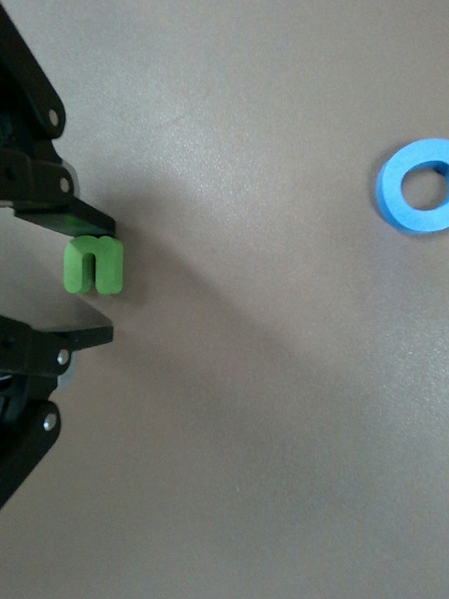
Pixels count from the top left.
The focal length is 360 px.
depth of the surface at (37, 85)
10.0 cm

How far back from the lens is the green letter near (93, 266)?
15.7 cm

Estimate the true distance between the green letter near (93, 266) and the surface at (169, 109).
7.3 cm

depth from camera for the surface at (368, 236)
13.8 cm

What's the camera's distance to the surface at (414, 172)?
13.3 cm

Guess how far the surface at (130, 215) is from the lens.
15.3 cm

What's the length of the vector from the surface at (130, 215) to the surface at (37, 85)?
6.0 cm

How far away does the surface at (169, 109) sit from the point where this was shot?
14.8 cm

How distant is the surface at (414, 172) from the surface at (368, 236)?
2.8 cm

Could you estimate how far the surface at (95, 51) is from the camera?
15.2 cm

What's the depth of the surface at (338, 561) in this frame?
14.7 cm

